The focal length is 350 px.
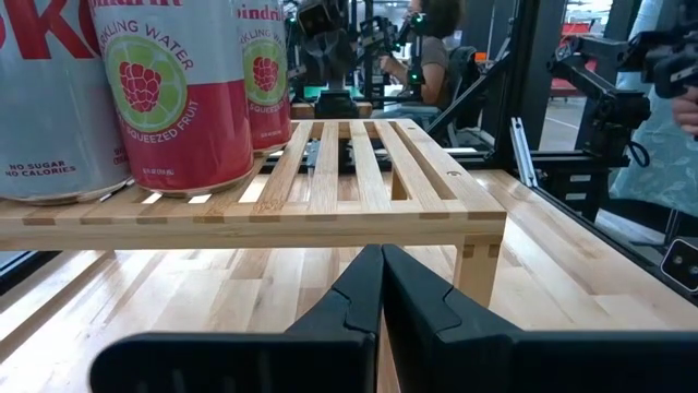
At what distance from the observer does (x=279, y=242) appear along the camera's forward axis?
0.17 m

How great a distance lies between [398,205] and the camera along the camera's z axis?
0.18 m

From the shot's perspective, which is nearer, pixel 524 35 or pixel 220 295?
pixel 220 295

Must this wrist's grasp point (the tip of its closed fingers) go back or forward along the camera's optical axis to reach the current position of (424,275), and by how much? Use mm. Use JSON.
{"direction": "back", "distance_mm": 29}

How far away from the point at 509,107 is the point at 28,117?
29.68 inches

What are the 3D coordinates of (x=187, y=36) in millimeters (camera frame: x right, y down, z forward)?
(-73, -73, 156)

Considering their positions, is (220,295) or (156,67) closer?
(156,67)

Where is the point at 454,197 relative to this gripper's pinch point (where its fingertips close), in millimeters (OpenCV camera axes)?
(46, -20, 81)

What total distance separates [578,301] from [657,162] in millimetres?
2344

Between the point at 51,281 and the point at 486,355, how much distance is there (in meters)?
0.52

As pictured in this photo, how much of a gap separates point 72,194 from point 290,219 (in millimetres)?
112

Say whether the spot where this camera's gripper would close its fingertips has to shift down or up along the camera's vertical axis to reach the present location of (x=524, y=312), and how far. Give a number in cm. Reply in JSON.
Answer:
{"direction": "down", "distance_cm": 9.4}

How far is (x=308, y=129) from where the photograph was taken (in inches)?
13.89

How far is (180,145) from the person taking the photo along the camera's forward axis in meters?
0.17

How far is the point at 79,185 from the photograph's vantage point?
0.576 ft

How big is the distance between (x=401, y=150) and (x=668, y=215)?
2716 mm

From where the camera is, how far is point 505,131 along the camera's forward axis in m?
0.74

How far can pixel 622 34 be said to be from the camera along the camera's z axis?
2233 mm

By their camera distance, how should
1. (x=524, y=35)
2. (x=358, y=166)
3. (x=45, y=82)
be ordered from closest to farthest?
1. (x=45, y=82)
2. (x=358, y=166)
3. (x=524, y=35)

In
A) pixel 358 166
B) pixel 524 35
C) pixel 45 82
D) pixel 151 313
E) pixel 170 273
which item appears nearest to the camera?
pixel 45 82

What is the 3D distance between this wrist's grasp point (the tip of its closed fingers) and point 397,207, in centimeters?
6.9

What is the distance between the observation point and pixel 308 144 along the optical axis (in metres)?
0.31

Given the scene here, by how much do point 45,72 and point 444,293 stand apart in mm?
191

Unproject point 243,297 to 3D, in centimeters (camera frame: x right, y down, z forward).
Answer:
(-11.4, 10.4, 37.5)

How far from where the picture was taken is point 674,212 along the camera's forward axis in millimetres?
2099

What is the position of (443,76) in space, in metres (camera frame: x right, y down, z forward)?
(0.493, -0.656, 1.886)
